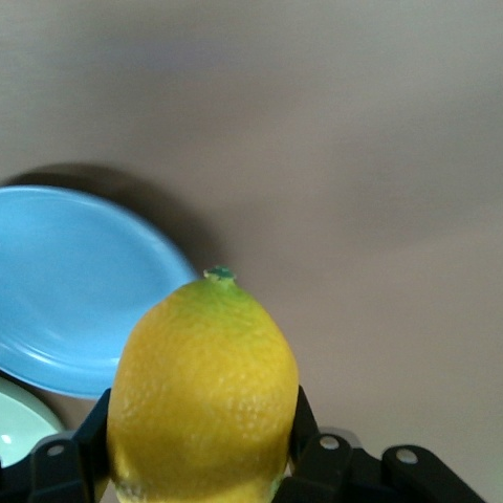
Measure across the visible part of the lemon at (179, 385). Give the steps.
Real size ≈ 5.8 cm
Edges: (113, 385), (297, 385)
Size in the image = 297 − 113 = 184 px
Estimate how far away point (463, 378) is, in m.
0.33
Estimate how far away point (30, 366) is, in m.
0.34
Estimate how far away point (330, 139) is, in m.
0.23
